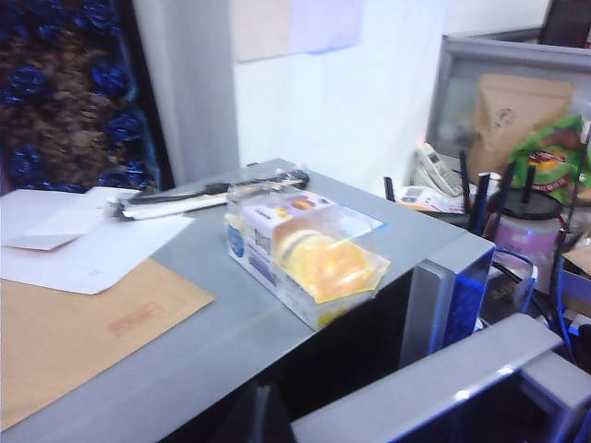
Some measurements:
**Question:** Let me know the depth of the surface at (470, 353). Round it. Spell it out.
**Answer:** Six inches.

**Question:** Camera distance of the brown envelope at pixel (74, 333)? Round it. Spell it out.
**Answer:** Eleven inches.

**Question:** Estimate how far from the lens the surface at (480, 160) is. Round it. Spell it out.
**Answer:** Forty-one inches.

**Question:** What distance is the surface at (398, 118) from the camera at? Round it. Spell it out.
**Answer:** Thirty-eight inches.

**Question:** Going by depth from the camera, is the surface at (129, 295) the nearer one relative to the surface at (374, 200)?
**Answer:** Yes.

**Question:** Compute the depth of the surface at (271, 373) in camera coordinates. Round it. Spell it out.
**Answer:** Eleven inches.

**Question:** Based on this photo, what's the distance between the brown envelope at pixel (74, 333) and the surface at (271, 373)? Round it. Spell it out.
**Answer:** Five inches.

